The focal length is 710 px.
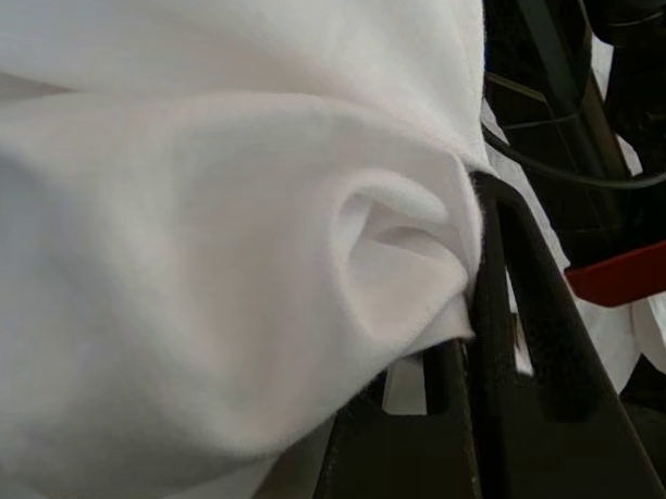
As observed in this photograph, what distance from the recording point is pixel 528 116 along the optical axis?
0.364 m

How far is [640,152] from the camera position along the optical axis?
388 mm

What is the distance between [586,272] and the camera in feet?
1.486

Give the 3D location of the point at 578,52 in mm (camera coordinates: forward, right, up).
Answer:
(345, 124, 100)

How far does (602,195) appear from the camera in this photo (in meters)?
0.397

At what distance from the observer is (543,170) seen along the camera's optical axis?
1.253 ft

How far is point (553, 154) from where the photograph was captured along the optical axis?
1.236 feet

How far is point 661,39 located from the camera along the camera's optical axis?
0.337 metres

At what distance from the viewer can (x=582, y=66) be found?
1.145 ft

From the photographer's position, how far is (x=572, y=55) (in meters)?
0.344
